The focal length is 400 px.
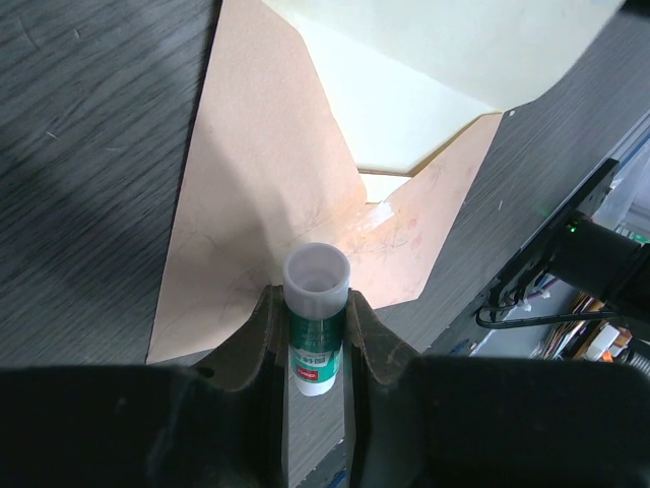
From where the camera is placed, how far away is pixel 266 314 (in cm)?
11.0

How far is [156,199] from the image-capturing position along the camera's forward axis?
0.10 m

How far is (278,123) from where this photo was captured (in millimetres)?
113

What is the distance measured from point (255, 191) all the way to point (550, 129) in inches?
8.82

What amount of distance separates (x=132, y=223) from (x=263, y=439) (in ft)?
0.20

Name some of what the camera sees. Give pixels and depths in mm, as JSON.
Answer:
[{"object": "letter", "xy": [427, 71], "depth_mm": 145}, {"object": "glue stick", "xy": [313, 347], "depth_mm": 127}, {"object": "peach-tan envelope", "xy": [265, 203], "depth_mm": 125}]

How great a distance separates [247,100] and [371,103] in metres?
0.05

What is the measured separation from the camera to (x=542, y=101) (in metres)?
0.23

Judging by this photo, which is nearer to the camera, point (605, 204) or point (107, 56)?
point (107, 56)

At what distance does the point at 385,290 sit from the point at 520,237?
183mm

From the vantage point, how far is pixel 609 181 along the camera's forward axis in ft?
1.36

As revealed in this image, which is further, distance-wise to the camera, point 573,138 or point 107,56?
point 573,138

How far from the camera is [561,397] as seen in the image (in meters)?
0.03

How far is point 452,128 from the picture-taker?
0.18 metres

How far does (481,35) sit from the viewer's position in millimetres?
154

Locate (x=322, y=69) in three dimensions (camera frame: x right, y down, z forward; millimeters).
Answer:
(-1, -51, 114)

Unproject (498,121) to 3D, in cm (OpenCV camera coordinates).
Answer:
(8.7, -6.3, 20.1)

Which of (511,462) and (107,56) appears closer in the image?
(511,462)
